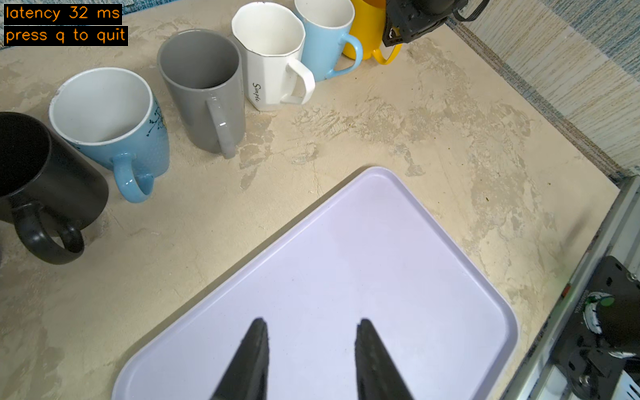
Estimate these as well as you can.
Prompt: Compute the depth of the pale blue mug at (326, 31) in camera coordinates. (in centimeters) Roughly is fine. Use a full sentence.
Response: The pale blue mug at (326, 31) sits 33 centimetres from the camera.

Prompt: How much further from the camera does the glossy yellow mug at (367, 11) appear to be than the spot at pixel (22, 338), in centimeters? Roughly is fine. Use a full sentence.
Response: Along the optical axis, the glossy yellow mug at (367, 11) is offset behind the spot at pixel (22, 338) by 11 centimetres.

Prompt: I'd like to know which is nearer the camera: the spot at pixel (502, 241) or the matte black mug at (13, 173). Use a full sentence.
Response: Of the spot at pixel (502, 241) and the matte black mug at (13, 173), the lower depth value goes to the matte black mug at (13, 173).

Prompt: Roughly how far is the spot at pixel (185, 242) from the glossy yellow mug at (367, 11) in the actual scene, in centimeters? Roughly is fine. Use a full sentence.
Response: The distance from the spot at pixel (185, 242) to the glossy yellow mug at (367, 11) is 38 centimetres.

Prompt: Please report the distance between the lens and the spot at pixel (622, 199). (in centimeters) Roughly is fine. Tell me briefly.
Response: The depth of the spot at pixel (622, 199) is 47 centimetres.

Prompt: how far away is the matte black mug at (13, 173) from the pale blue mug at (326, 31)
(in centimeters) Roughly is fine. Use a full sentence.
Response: The Euclidean distance from the pale blue mug at (326, 31) to the matte black mug at (13, 173) measures 37 centimetres.

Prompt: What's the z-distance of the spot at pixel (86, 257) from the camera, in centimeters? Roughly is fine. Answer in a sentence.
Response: The distance between the camera and the spot at pixel (86, 257) comes out to 29 centimetres.

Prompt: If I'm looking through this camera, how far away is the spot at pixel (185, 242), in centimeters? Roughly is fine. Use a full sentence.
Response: The spot at pixel (185, 242) appears at a camera distance of 31 centimetres.

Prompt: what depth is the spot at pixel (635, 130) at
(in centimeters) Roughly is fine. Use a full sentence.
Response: Along the camera's viewing axis, the spot at pixel (635, 130) is 47 centimetres out.

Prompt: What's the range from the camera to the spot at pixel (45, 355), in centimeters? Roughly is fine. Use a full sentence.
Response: The scene depth at the spot at pixel (45, 355) is 26 centimetres.

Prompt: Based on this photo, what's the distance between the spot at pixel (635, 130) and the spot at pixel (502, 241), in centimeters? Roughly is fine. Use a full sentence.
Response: The distance from the spot at pixel (635, 130) to the spot at pixel (502, 241) is 35 centimetres.

